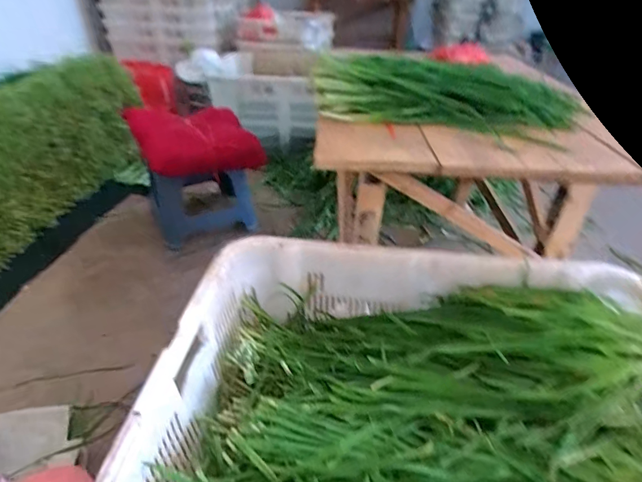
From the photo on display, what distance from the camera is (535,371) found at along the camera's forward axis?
530mm

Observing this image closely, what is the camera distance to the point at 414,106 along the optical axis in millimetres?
739

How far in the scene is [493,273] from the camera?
657 mm

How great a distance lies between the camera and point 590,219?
1.228 meters

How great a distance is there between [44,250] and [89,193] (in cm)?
35.0

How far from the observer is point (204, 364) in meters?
0.606

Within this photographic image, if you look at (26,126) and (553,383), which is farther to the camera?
(26,126)

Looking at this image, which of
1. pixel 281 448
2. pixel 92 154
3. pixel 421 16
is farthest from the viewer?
pixel 421 16

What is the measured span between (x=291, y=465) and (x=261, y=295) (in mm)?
314

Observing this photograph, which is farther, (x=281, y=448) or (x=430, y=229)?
(x=430, y=229)

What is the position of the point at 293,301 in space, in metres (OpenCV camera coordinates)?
(-0.050, 0.111, 0.746)

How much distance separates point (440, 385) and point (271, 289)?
33.0cm

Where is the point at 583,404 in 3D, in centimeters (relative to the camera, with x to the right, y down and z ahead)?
(31.4, 19.5, 48.5)

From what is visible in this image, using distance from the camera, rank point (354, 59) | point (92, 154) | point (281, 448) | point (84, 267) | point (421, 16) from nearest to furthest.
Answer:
point (281, 448), point (354, 59), point (84, 267), point (92, 154), point (421, 16)

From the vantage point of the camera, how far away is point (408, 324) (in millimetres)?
659

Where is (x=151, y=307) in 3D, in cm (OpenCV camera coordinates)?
(-49.7, 19.4, 118.9)

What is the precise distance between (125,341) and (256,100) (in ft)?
3.555

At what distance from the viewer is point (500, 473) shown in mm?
461

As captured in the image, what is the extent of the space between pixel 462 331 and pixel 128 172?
1.564 meters

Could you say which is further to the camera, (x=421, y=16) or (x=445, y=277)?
(x=421, y=16)

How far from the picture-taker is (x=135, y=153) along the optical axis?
79.57 inches

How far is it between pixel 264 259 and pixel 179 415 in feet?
0.922

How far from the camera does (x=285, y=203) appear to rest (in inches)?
64.18
